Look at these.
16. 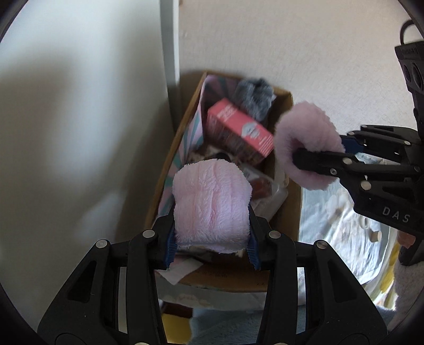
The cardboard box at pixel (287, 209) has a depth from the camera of 18.9 cm.
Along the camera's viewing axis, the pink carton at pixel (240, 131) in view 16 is 23.1 cm out.
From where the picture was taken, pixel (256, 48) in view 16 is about 22.8 cm away.
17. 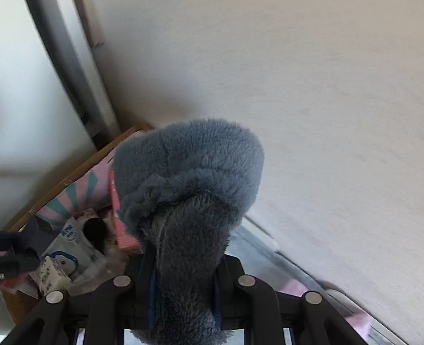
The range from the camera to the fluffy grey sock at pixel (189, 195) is 10.2 cm.
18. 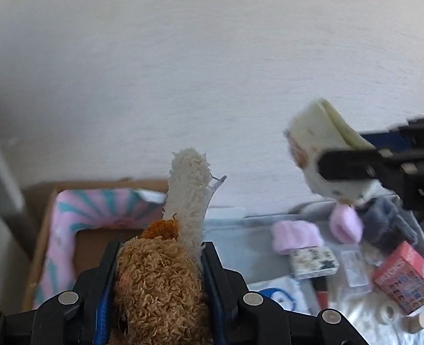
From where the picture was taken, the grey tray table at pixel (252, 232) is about 38.7 cm away.
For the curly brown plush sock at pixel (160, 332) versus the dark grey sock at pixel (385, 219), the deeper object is the dark grey sock.
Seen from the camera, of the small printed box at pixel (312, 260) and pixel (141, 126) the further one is the small printed box at pixel (312, 260).
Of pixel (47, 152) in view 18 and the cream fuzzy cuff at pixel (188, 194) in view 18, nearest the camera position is the cream fuzzy cuff at pixel (188, 194) in view 18.
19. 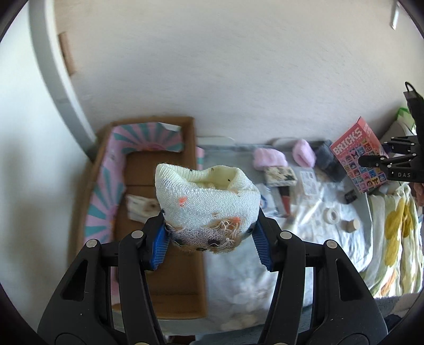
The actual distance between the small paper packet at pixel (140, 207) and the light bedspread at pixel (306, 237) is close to 32.3 cm.
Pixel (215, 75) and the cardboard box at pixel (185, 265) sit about 29.7 cm from each other.
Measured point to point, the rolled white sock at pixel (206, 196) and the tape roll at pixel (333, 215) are 37.9 cm apart.
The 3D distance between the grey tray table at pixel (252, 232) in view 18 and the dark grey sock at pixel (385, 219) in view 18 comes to 25.0 cm.
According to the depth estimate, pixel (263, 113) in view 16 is 23.7 cm from the camera.
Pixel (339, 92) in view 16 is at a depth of 22.2 cm.
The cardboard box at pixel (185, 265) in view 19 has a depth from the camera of 23.0 cm.
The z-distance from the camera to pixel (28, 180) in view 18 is 25.4 cm.
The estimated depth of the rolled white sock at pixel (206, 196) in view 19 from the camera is 8.4 cm.
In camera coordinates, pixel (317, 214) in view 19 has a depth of 30.2 cm.
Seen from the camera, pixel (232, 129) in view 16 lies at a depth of 23.2 cm.
